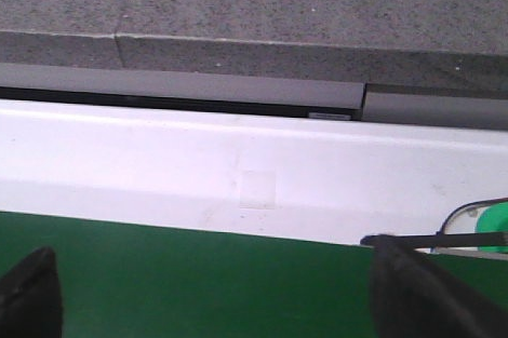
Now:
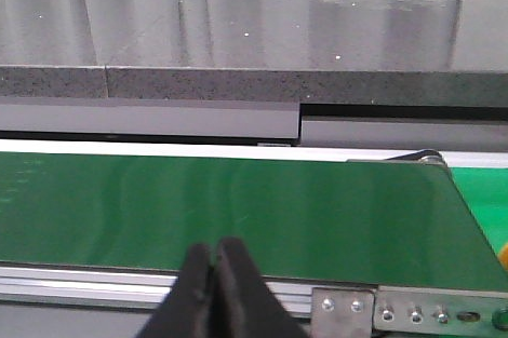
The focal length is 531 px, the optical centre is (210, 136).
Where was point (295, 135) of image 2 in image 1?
[358, 106]
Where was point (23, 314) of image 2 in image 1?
out of view
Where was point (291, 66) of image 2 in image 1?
[361, 37]
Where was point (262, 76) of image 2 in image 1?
[320, 53]
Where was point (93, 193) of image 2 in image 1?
[116, 318]
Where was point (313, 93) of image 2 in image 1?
[388, 74]
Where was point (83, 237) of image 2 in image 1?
out of view
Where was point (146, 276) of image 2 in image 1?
out of view
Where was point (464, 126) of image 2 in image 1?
out of view
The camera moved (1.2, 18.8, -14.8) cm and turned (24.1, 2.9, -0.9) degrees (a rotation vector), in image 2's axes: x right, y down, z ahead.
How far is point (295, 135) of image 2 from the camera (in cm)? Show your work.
Same point in image 1: (358, 106)
Lens distortion: small
With the camera's turn undone = (358, 106) rotated by (-24.1, -2.9, 0.9) degrees = (337, 340)
Parallax in y = 340 − 135 = 205 px
Pixels from centre = 340 − 136 = 204 px
Depth = (focal length × move down − pixels from centre × move ahead) ÷ parallax = (531 × 18.8 − 204 × (-14.8)) ÷ 205 = (9982.8 − (-3019.2)) ÷ 205 = 13002 ÷ 205 = 63.4 cm
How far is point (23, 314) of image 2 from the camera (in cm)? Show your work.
Same point in image 1: out of view, so can't triangulate
Depth by eye ≈ 38.4 cm
